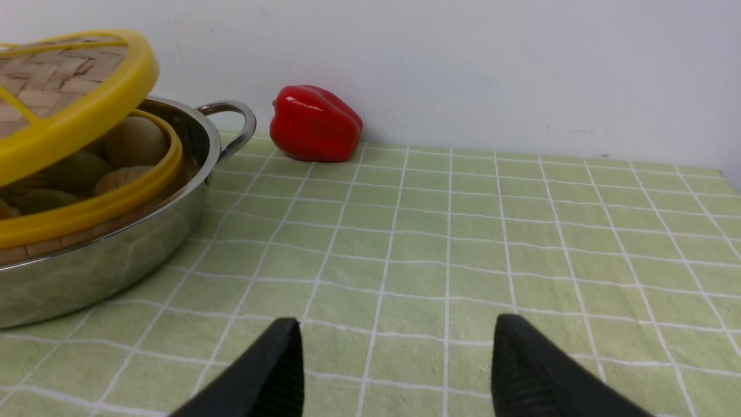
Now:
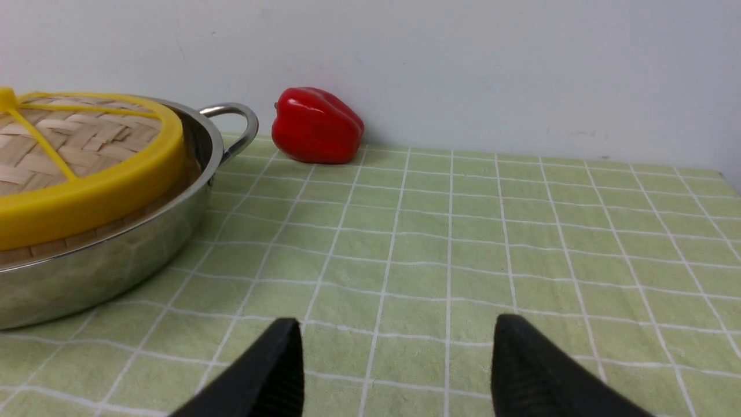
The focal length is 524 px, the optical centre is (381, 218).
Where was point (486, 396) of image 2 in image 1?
[485, 395]
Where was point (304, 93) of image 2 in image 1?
[302, 91]
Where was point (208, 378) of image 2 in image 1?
[205, 377]
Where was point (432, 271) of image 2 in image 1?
[431, 269]
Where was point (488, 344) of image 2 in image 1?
[488, 343]
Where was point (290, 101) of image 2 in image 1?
[289, 98]
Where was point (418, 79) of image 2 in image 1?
[417, 77]
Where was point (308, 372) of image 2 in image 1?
[307, 371]
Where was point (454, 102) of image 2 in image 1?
[453, 100]
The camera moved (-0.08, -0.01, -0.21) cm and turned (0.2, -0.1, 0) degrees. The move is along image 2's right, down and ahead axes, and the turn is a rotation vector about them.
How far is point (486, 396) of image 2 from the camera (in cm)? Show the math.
In image 1: (485, 395)
Lens distortion: small
Without the rotation = (485, 395) rotated by (-0.2, 0.1, 0) degrees = (486, 397)
Shift in y = 397 - 396 = 1 px, too small to triangulate
Estimated depth ≈ 29.4 cm
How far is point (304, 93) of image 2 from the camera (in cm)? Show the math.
In image 1: (302, 91)
Lens distortion: small
Without the rotation = (302, 91) rotated by (-0.2, 0.1, 0) degrees = (303, 93)
Shift in x = 303 - 304 = -1 px, too small to triangulate
Estimated depth ≈ 51.1 cm
